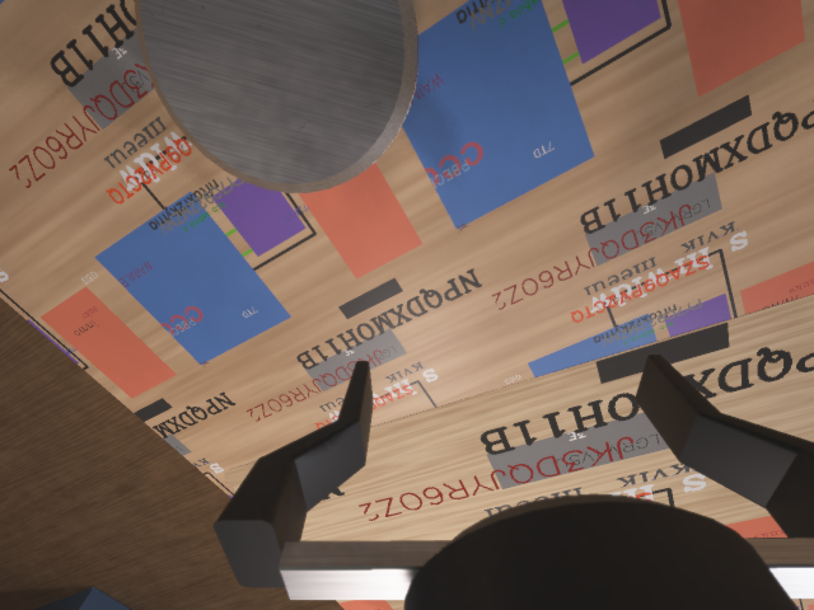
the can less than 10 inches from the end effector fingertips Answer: yes
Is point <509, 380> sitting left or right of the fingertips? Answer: right
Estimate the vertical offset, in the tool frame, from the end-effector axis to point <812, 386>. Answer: down: 2.0 inches
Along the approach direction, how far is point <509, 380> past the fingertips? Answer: ~2.4 inches
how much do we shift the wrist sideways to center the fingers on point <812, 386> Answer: right: 7.1 inches
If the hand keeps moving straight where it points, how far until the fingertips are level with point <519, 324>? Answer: ~2.5 inches
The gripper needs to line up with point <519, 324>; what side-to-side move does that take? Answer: right: 0.8 inches
